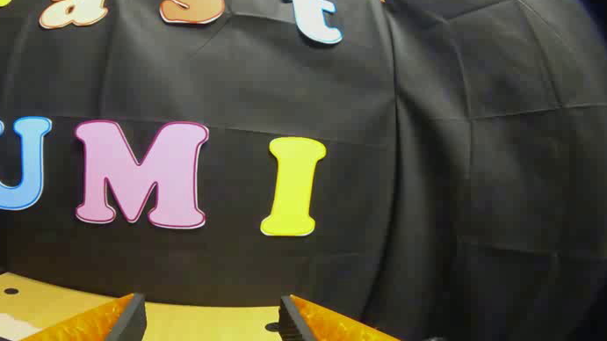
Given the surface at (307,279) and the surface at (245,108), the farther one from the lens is the surface at (307,279).
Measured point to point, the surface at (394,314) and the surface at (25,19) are 150.5cm apart.
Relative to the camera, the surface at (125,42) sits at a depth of 51.5cm.
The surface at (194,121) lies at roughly 60.4cm from the camera.
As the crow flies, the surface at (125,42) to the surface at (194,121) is 29.4cm.
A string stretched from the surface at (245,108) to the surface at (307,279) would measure 55.2cm.
